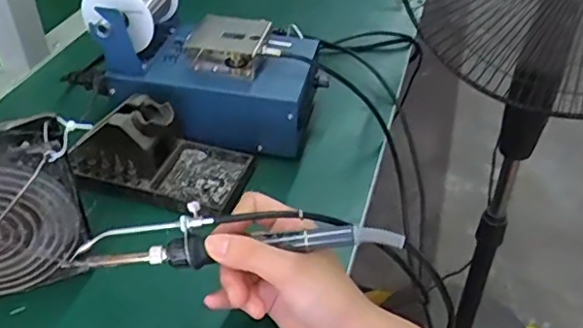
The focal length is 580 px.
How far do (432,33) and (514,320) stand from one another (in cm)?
86.0

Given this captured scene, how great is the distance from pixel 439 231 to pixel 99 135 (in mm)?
1248

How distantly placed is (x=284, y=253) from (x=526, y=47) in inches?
16.43

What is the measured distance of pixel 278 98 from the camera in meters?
0.49

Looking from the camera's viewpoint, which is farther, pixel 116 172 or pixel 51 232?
pixel 116 172

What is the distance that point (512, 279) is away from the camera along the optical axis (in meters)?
1.31

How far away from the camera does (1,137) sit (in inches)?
14.57

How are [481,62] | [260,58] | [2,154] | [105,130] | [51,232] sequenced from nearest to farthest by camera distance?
[2,154] < [51,232] < [105,130] < [260,58] < [481,62]

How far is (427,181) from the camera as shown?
1.62 m

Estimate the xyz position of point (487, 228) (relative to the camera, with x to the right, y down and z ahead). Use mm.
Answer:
(325, 107, 957)

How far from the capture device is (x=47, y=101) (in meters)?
0.65

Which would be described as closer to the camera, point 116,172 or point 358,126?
point 116,172

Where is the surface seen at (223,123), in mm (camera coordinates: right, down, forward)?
(-61, -36, 522)

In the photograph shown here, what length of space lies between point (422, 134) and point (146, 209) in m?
1.26

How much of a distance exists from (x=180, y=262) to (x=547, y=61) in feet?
1.58

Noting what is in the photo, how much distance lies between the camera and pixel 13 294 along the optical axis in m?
0.41

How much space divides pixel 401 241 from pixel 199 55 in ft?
0.92

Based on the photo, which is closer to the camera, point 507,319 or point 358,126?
point 358,126

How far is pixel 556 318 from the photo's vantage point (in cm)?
130.0

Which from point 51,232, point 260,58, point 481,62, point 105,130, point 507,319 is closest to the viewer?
point 51,232

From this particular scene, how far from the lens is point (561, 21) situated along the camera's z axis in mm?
586

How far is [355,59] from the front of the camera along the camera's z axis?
0.66 meters

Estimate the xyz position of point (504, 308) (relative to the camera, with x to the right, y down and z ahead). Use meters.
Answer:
(0.479, 0.324, 1.296)
